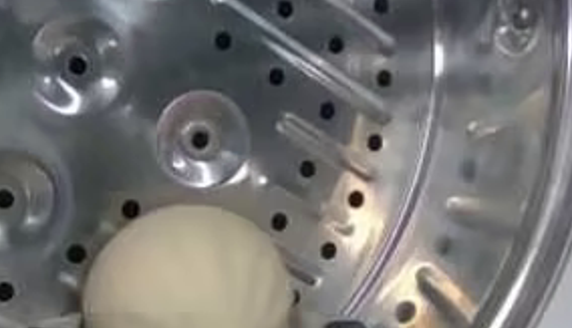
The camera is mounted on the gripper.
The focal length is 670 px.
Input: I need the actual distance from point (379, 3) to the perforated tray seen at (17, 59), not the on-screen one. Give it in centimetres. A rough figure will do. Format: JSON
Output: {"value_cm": 14}
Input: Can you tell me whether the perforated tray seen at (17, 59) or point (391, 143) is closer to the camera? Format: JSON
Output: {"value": "perforated tray seen at (17, 59)"}
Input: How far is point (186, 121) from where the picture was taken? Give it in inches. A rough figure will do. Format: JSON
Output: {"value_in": 9}
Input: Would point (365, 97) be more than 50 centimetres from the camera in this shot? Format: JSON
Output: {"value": false}
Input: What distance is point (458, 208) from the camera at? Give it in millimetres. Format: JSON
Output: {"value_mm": 245}
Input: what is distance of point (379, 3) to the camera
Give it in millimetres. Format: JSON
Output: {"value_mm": 262}
